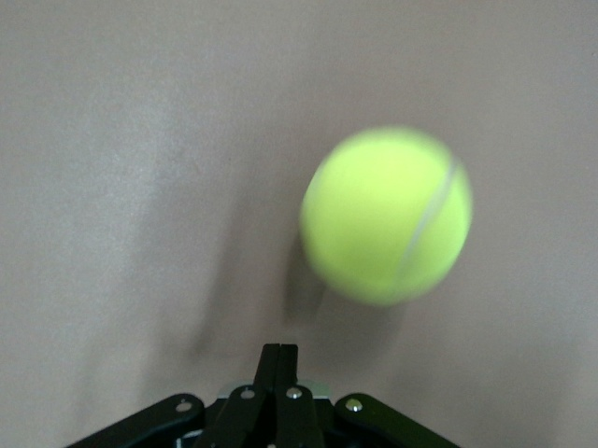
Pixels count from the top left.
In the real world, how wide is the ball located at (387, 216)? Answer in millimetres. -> Approx. 60 mm
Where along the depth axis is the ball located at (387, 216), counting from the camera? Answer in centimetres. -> Approx. 12.3 cm
